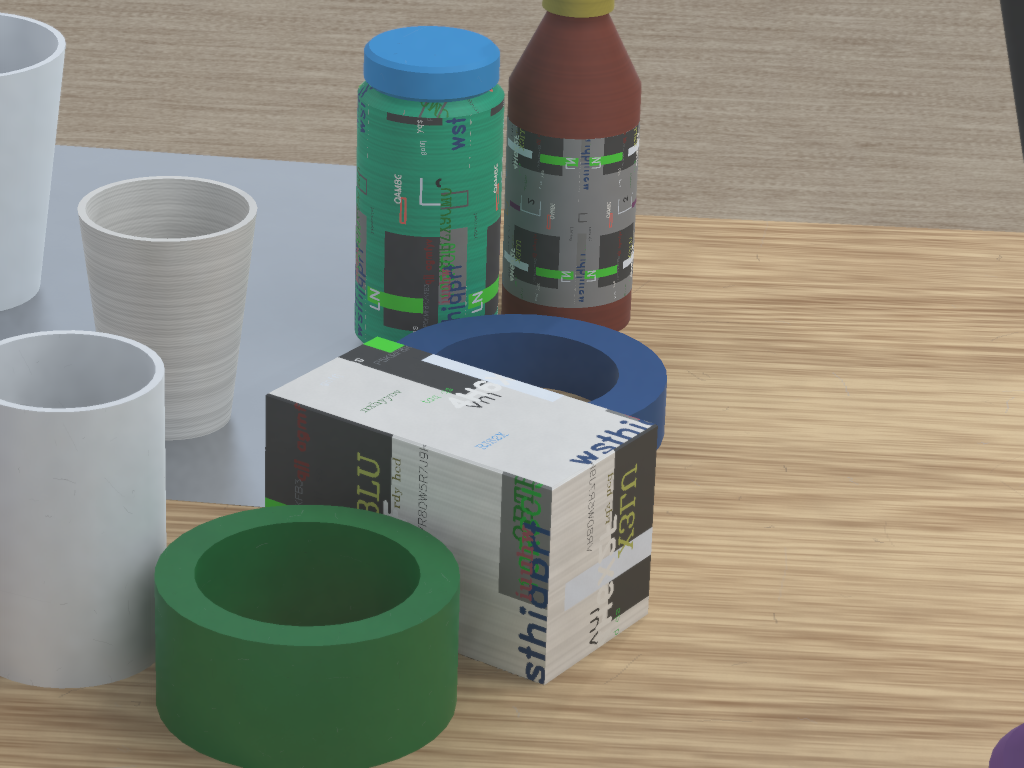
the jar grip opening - 0.2 feet
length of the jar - 0.4 feet
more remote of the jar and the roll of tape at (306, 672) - the jar
